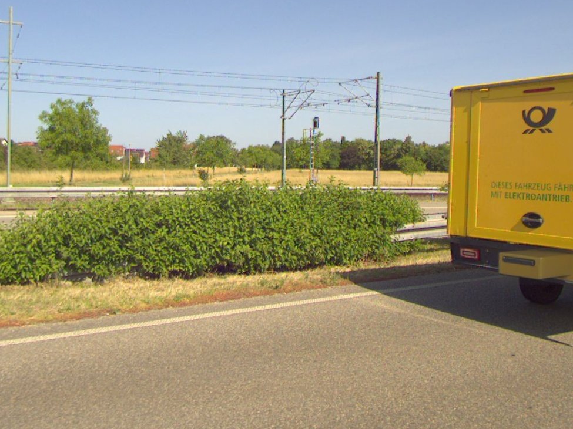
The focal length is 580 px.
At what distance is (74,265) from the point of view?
7.41m

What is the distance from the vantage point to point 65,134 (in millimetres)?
39137

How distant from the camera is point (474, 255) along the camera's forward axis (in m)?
4.94

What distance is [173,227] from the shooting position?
8167mm

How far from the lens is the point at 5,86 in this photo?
2357cm

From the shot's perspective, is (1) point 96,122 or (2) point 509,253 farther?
(1) point 96,122

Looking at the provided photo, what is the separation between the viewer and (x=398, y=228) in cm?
543

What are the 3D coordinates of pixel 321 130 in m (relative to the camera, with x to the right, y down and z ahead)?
(3.03, -7.51, 54.28)

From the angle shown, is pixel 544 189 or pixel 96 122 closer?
pixel 544 189

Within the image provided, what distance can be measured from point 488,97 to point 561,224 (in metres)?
1.05

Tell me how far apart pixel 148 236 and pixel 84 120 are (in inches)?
1429

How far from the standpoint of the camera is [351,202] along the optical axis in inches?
402

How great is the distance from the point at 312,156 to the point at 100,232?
47202mm

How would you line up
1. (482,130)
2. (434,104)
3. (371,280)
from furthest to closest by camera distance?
(371,280), (434,104), (482,130)

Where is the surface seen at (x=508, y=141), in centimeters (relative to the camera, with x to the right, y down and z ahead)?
(164, -54, 466)

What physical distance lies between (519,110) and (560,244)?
0.98 m

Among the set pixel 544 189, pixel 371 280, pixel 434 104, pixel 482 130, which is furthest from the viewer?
pixel 371 280

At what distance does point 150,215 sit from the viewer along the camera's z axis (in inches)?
322

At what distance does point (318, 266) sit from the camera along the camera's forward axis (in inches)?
322

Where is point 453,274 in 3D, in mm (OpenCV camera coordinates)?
(1328, 455, 5043)

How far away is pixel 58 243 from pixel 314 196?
438 centimetres

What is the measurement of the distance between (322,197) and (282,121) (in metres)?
35.1

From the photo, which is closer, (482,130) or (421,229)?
(482,130)
